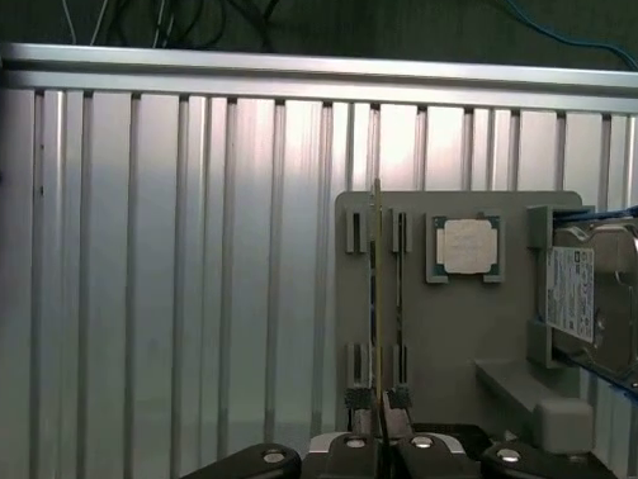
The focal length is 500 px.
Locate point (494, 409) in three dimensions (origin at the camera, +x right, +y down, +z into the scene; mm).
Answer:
(148, 144, 409)

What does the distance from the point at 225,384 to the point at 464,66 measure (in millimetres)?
338

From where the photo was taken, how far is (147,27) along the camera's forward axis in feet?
4.208

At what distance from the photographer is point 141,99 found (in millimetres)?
431

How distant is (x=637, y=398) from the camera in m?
0.272

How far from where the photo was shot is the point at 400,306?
1.336 ft

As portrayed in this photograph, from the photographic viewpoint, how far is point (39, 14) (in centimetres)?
129.5

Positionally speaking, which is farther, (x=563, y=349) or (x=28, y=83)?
(x=28, y=83)

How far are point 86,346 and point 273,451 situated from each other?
37.9 cm

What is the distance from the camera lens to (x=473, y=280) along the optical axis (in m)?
0.409

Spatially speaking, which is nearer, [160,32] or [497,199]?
[497,199]

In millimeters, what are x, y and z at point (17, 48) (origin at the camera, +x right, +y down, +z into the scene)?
(-248, -157, 429)

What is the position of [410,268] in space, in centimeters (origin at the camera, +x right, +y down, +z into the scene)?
(7.6, 2.4, 41.1)

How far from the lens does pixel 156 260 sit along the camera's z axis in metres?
0.429

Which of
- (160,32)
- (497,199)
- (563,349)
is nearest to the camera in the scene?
(563,349)

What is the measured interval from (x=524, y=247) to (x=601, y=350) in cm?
12.4

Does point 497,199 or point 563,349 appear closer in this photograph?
point 563,349

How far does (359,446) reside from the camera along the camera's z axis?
10.8cm

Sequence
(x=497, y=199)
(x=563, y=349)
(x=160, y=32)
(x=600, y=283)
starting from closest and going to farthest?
(x=600, y=283), (x=563, y=349), (x=497, y=199), (x=160, y=32)

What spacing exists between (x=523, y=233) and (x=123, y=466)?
39.2 cm

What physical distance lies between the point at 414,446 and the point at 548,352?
309 mm

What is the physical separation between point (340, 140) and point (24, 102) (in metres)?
0.265

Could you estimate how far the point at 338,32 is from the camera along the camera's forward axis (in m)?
1.265
